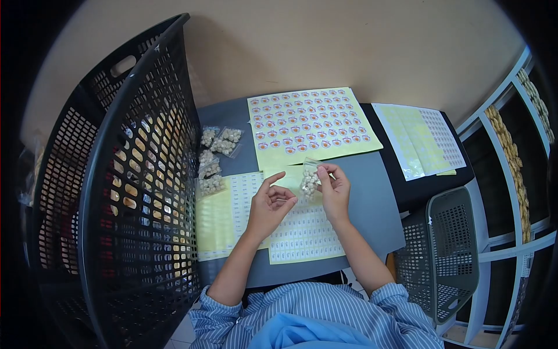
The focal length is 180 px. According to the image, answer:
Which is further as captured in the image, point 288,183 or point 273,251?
point 288,183

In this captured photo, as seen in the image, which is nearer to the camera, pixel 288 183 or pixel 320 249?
pixel 320 249

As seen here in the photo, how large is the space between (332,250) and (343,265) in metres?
0.043

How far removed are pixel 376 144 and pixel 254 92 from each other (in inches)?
14.92

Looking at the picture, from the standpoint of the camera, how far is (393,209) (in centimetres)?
38.6

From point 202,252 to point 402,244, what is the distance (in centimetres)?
46.9

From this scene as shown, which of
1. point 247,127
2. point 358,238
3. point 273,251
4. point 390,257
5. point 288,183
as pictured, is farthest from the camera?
point 390,257

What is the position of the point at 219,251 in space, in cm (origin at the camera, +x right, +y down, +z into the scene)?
(-14.6, 14.4, 33.9)

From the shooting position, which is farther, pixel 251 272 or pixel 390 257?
pixel 390 257

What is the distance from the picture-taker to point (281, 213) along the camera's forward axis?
31.1 cm

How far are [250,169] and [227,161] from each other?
0.202ft

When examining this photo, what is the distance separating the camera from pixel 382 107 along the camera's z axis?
0.584 m

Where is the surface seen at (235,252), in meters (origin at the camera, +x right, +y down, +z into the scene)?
(-0.096, 0.124, 0.297)

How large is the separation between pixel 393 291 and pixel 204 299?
358 mm

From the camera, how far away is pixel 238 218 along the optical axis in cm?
36.5

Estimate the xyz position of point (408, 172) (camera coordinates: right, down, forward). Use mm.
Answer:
(401, -38, 501)

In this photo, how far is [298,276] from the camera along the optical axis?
0.338m

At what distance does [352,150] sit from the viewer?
42.6 centimetres

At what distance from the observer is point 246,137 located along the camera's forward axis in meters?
0.435

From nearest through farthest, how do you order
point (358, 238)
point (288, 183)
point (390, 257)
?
point (358, 238) < point (288, 183) < point (390, 257)

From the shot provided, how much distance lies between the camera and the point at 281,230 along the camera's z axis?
36.3 centimetres

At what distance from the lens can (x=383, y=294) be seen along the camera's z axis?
0.259 metres

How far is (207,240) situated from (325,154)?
0.338 metres
